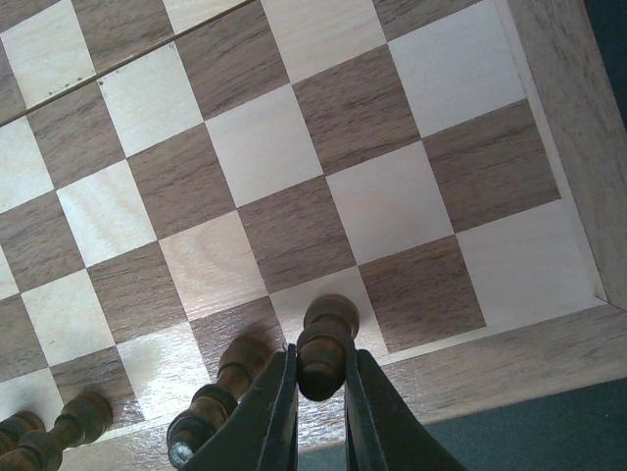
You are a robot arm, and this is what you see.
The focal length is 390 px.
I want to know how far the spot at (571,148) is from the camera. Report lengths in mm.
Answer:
106 millimeters
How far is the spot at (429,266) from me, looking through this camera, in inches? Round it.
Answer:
5 inches
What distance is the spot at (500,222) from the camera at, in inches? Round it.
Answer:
4 inches
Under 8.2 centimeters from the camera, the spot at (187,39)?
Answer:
nope
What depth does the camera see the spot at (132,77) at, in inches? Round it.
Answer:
5 inches
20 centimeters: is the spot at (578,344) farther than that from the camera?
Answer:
nope
